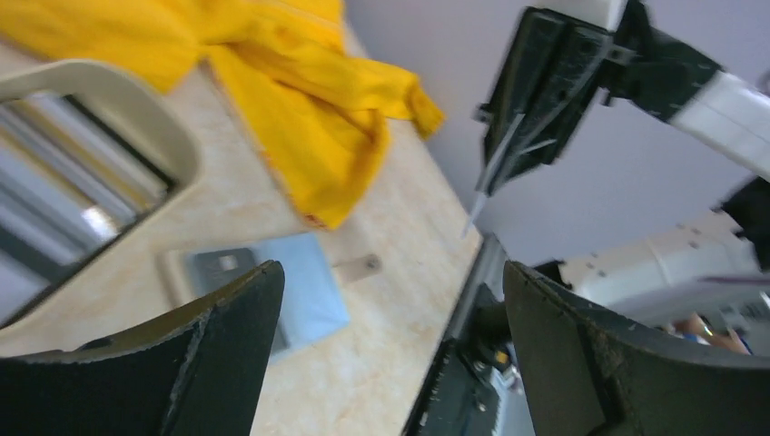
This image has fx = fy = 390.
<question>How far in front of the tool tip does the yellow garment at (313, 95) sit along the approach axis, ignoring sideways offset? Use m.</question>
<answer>0.373</answer>
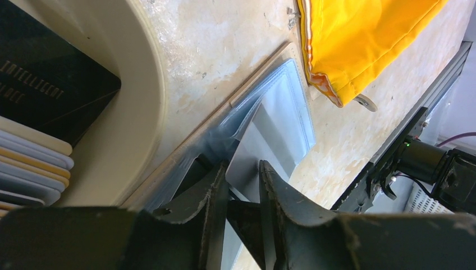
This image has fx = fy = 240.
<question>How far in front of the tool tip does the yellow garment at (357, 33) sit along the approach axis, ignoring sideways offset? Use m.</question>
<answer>0.095</answer>
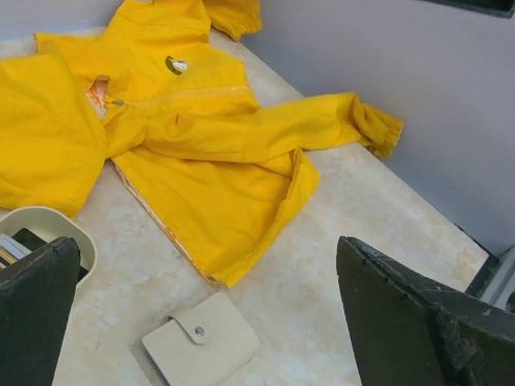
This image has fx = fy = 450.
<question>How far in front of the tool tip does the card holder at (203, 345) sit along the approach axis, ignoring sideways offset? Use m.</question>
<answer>0.084</answer>
